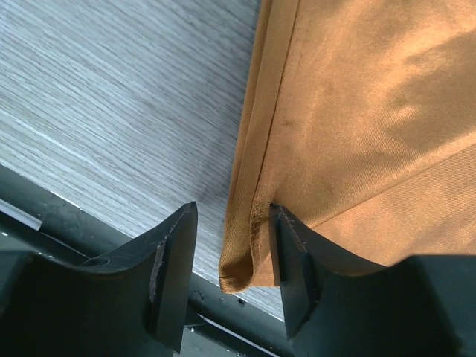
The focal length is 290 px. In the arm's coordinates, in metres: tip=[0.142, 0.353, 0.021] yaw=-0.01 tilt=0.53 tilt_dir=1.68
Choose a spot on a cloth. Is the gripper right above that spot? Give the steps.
Cloth: at (358, 134)
Where the gripper would land: (233, 213)
Offset right in the picture ≈ 0.059 m
Offset up in the picture ≈ 0.041 m
Picture right, in the arm's axes = (cos(yaw), sin(yaw)) = (cos(-0.01), sin(-0.01)) = (1.000, -0.010)
Picture up, in the arm's axes = (-sin(yaw), cos(yaw)) = (0.010, 1.000)
Move = offset right × picture right + offset up × picture up = 0.059 × (1.000, -0.010) + 0.041 × (0.010, 1.000) = (0.059, 0.040) m
Goal = tip + move = (0.142, 0.353) + (0.059, 0.040) = (0.201, 0.393) m
Length of the move = √(0.059² + 0.040²) = 0.071 m
Lined up (within 0.02 m)? 0.071 ≥ 0.02, so no
